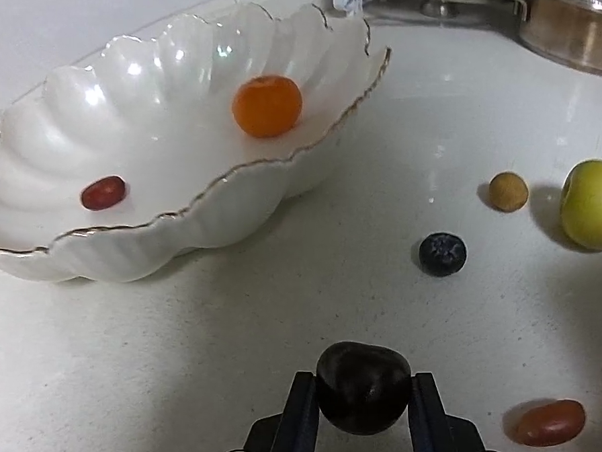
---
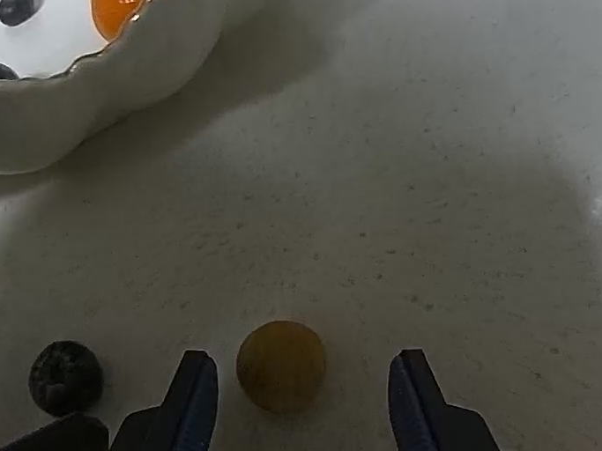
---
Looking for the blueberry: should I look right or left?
left
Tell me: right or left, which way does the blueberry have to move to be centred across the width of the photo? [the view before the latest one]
left
